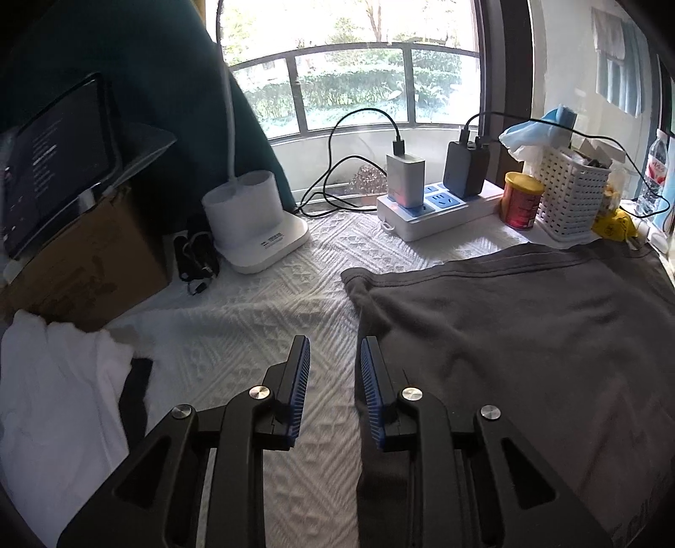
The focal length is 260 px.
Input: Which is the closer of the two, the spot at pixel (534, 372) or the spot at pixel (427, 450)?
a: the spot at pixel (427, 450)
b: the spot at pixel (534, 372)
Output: a: the spot at pixel (427, 450)
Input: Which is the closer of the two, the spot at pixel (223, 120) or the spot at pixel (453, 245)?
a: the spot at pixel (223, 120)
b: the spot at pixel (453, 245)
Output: a: the spot at pixel (223, 120)
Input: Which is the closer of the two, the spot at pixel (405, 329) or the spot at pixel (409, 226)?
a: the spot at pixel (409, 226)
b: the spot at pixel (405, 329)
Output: b: the spot at pixel (405, 329)
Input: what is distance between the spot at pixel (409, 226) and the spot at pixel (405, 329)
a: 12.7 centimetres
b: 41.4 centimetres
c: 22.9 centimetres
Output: a: 12.7 centimetres
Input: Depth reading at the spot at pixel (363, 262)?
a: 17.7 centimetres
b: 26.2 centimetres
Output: b: 26.2 centimetres
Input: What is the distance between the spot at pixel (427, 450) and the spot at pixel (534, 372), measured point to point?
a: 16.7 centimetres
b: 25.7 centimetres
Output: a: 16.7 centimetres
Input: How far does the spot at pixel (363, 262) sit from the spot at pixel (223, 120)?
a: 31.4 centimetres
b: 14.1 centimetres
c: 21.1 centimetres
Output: c: 21.1 centimetres
